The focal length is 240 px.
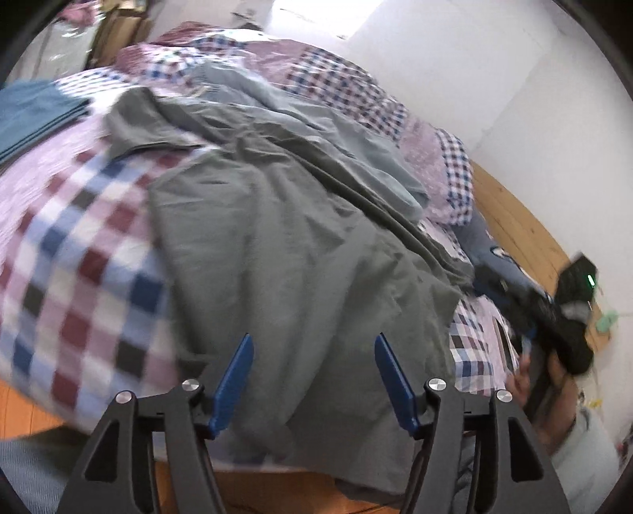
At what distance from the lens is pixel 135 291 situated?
0.140 meters

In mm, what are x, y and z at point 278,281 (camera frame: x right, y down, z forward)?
(-25, 6, 187)

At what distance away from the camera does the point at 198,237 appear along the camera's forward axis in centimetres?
17.1

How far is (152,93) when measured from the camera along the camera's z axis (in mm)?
234

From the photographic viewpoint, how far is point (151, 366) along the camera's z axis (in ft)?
0.432

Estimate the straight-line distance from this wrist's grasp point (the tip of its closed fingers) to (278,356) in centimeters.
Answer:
3.6

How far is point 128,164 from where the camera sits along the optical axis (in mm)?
177

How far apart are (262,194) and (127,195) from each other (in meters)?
0.141

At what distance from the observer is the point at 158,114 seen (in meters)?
0.232

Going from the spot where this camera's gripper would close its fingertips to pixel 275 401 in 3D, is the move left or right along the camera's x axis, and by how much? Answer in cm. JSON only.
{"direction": "left", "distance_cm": 2.3}

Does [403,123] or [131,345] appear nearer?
[131,345]

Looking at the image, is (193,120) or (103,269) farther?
(193,120)

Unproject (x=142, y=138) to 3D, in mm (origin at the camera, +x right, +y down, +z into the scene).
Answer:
(-191, -154, 193)

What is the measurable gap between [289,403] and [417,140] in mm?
1140

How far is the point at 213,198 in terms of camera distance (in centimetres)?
20.4

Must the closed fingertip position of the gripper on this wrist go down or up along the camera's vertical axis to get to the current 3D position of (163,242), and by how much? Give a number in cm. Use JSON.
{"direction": "up", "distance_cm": 5.8}

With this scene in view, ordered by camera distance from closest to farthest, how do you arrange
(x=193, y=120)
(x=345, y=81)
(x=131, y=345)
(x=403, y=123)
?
(x=131, y=345), (x=193, y=120), (x=345, y=81), (x=403, y=123)

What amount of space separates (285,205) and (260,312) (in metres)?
0.138

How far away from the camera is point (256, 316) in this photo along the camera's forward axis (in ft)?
0.530

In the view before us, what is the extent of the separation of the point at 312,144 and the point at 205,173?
25.2cm

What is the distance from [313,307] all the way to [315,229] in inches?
4.14

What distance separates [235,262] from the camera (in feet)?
0.596

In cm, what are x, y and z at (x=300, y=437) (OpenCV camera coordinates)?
(-0.8, 12.4, 15.6)

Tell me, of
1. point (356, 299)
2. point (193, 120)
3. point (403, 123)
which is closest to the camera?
point (356, 299)

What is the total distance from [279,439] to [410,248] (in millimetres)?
372

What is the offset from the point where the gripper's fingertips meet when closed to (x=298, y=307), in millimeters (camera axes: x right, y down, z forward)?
(-10, -10, 54)
